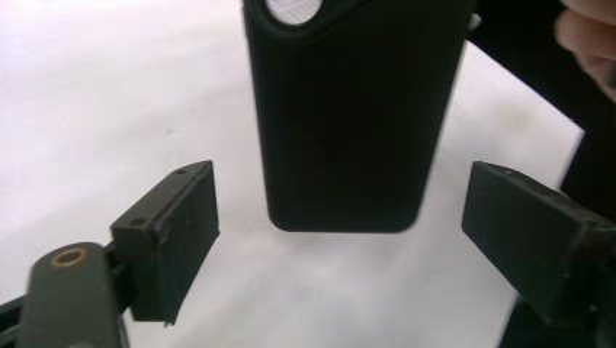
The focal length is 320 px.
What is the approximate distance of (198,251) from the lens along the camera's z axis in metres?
0.088

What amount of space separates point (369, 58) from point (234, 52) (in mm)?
190

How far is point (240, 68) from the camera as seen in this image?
0.855 ft

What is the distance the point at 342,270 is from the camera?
199 millimetres

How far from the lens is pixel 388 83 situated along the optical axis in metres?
0.116

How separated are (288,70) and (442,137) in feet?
0.750

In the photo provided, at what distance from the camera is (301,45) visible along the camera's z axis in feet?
0.356

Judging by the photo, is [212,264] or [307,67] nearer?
[307,67]

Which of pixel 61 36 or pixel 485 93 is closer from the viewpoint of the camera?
pixel 61 36

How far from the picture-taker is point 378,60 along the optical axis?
0.111 metres

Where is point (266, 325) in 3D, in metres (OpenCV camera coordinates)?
(-0.022, 0.081, 0.169)

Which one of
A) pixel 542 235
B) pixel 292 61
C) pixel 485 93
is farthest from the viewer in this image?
pixel 485 93

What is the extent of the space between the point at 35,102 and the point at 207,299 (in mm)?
160

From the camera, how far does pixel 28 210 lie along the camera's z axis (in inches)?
6.30

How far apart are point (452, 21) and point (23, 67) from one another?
9.82 inches

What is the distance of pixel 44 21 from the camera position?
223 millimetres

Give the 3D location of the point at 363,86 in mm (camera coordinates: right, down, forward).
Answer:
(21, -33, 117)

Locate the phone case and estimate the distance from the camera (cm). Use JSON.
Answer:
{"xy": [349, 123], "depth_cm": 12.7}
